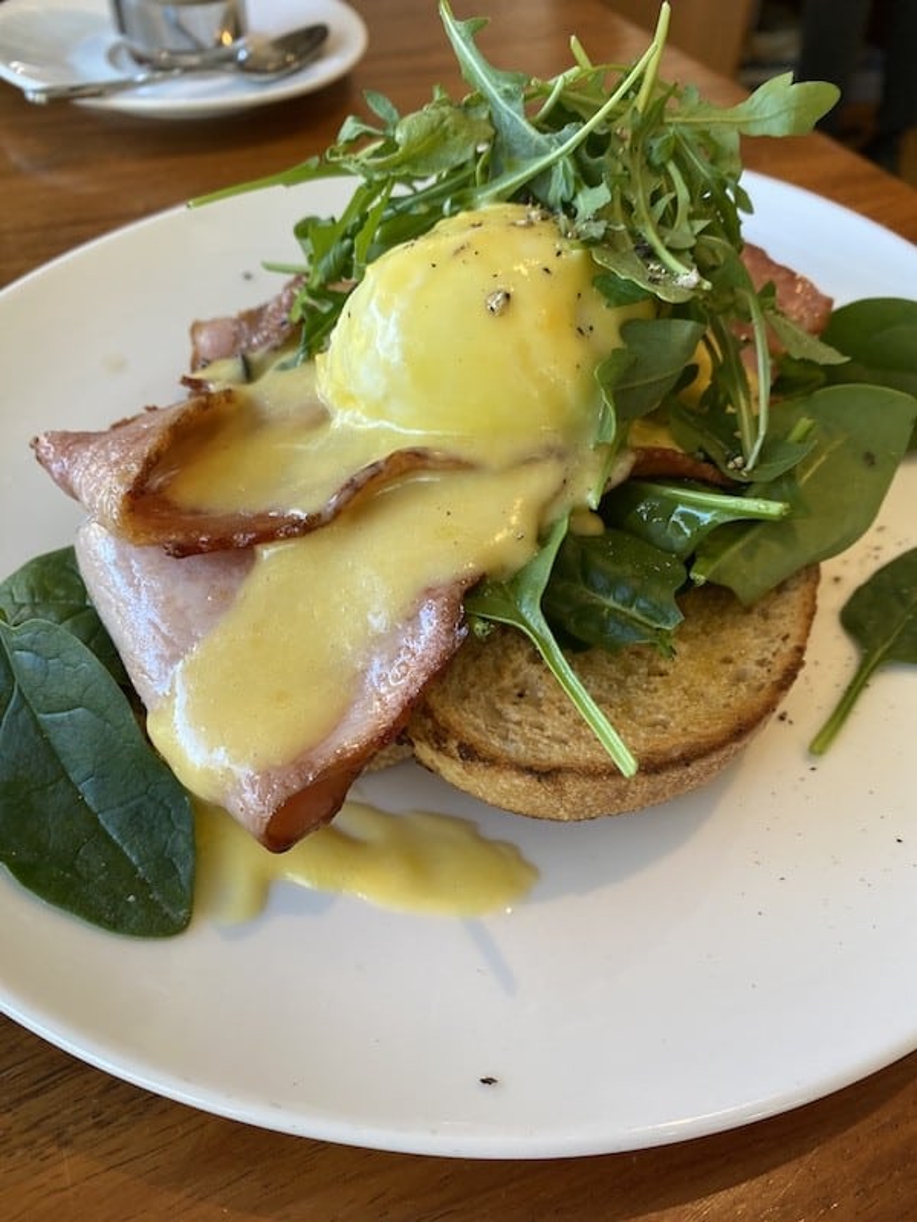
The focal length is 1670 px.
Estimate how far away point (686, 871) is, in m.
0.369
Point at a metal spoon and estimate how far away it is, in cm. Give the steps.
Position in the image: (239, 60)
Edges: (28, 100), (324, 42)
Size in the image = √((324 − 28)² + (100 − 42)²) = 302 px
Real size ≈ 11.9 cm
Distance = focal length × real size ÷ size in the image = 1670 × 11.9 ÷ 302 = 65.8 cm
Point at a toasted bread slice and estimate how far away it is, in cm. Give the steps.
Position in the image: (638, 695)
Edges: (421, 762), (803, 653)
Size in the image = √((803 − 421)² + (762 − 653)²) = 397 px
Real size ≈ 9.1 cm
Distance = focal length × real size ÷ size in the image = 1670 × 9.1 ÷ 397 = 38.3 cm
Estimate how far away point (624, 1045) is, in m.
0.336
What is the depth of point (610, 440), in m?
0.372
